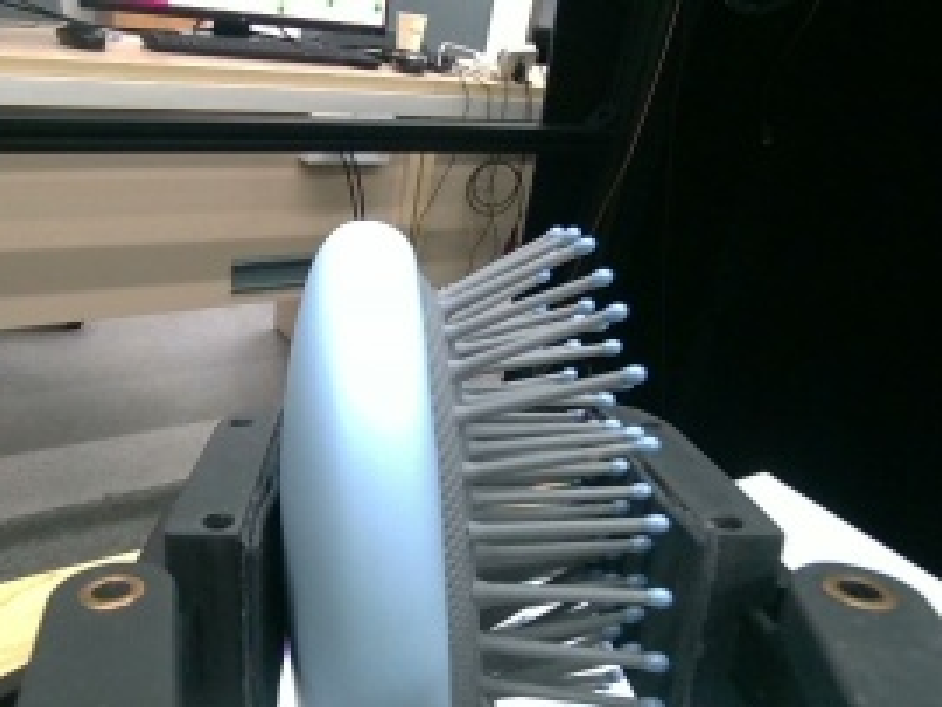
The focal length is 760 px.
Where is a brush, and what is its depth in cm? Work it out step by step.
Position in the image: (527, 586)
Endpoints: (285, 532), (667, 525)
Size in the image = sqrt((667 - 285)**2 + (532 - 525)**2) = 382 px
Real size ~ 4.2 cm
Depth = focal length * real size / size in the image = 760 * 4.2 / 382 = 8.4 cm
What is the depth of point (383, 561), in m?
0.072
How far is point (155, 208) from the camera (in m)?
1.273
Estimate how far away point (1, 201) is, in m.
1.153
